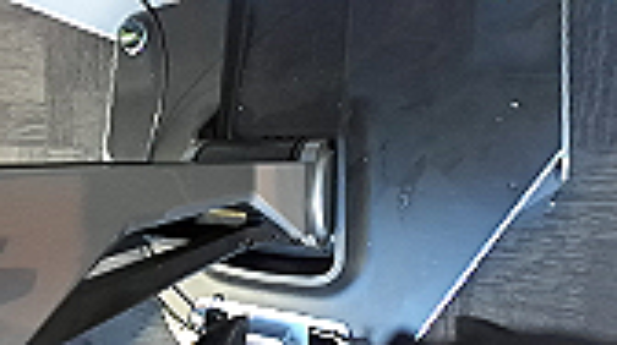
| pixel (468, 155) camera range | 0.359 m. |
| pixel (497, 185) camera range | 0.347 m. |
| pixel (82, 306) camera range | 0.142 m. |
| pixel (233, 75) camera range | 0.500 m. |
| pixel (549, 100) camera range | 0.335 m. |
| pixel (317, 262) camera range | 0.433 m. |
